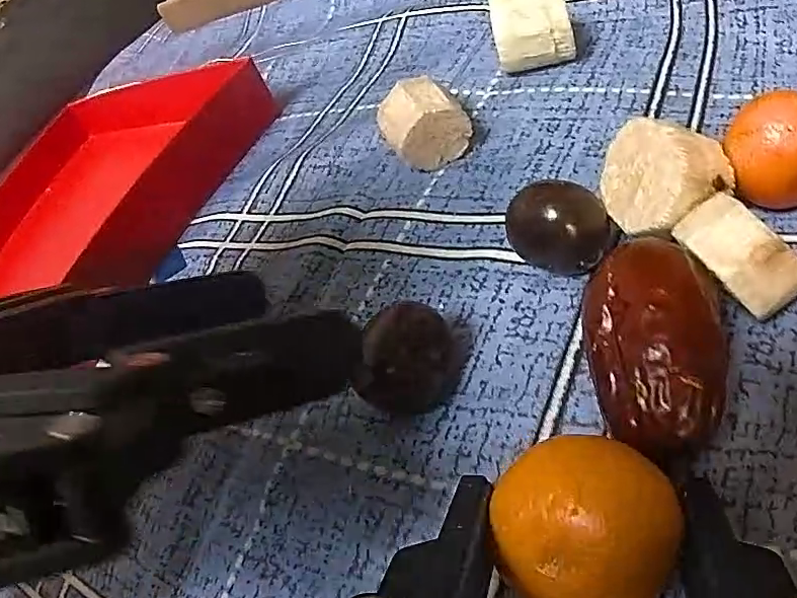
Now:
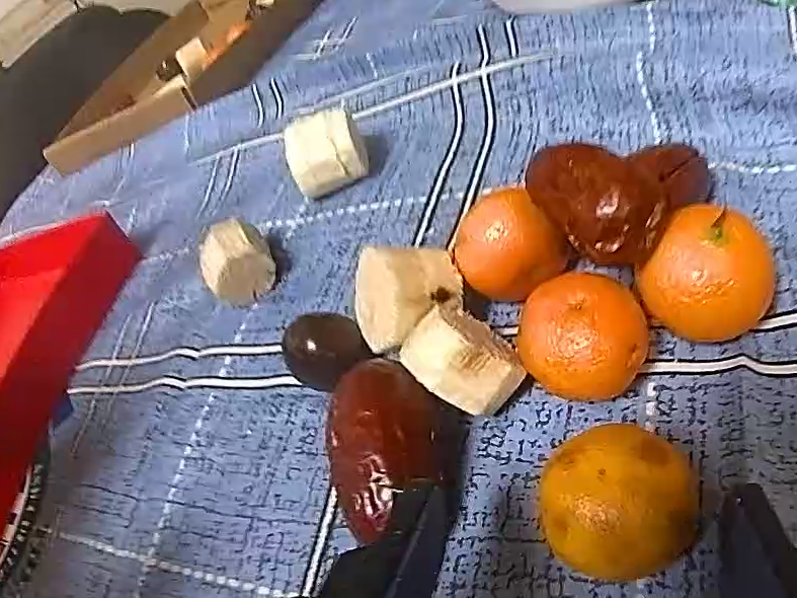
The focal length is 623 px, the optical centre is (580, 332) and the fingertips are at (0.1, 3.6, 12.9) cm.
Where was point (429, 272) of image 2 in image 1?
[710, 157]
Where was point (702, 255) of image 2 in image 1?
out of view
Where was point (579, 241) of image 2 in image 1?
out of view
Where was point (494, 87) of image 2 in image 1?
out of view
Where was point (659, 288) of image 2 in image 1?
out of view
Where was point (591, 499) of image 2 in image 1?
out of view
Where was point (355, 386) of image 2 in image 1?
[633, 264]
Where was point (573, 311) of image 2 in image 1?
out of view
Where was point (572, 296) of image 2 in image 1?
out of view
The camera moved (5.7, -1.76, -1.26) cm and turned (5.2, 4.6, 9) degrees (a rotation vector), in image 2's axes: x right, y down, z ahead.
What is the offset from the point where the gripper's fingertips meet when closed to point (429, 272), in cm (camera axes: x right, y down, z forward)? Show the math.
In image 1: (710, 157)
Lens distortion: small
Corrected for the turn = (710, 157) rotated by (-5.2, -4.6, -9) degrees = (633, 205)
Disparity in x = 633 - 429 = 204 px
Pixels from centre = 633 - 580 = 53 px
Depth = (focal length · move right - pixels from centre · move ahead) / disparity = (623 · 5.7 - 53 · (-1.26)) / 204 = (3551.1 - (-66.78)) / 204 = 3617.88 / 204 = 17.7 cm
Right of the camera = (x - centre x) · depth / focal length = (429 - 580) · 17.7 / 623 = -4.3 cm
Down from the camera = (y - centre y) · depth / focal length = (272 - 332) · 17.7 / 623 = -1.7 cm
From the fingertips = (right, down, depth) - fingertips = (-4.3, -1.7, 17.7) - (0.1, 3.6, 12.9) = (-4.4, -5.3, 4.8) cm
Between the fingers? no
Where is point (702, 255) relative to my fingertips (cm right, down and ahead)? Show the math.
In image 1: out of view, so can't triangulate
Depth ≈ 15.0 cm
Right of the camera = (x - centre x) · depth / focal length = (702 - 580) · 15.0 / 623 = 2.9 cm
Down from the camera = (y - centre y) · depth / focal length = (255 - 332) · 15.0 / 623 = -1.9 cm
From the fingertips = (right, down, depth) - fingertips = (2.9, -1.9, 15.0) - (0.1, 3.6, 12.9) = (2.8, -5.5, 2.1) cm
Between the fingers? no
